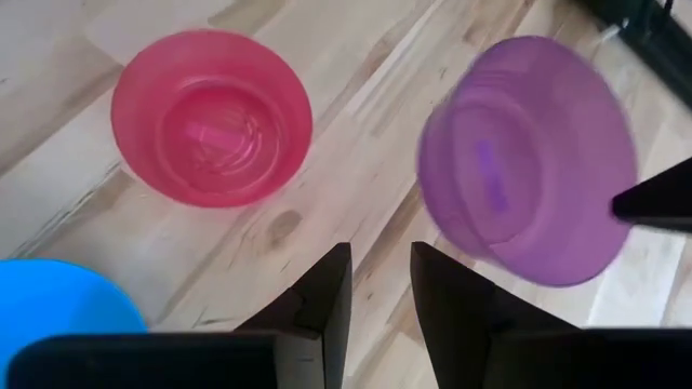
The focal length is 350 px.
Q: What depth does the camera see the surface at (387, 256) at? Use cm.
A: 28.6 centimeters
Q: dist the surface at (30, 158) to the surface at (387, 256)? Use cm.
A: 25.3 centimeters
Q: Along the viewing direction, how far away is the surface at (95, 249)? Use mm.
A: 224 millimeters
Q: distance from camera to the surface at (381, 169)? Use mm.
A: 299 millimeters
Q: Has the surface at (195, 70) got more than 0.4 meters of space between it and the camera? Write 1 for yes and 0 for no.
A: 0
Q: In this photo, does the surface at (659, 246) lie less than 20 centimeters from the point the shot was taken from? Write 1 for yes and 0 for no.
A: 0
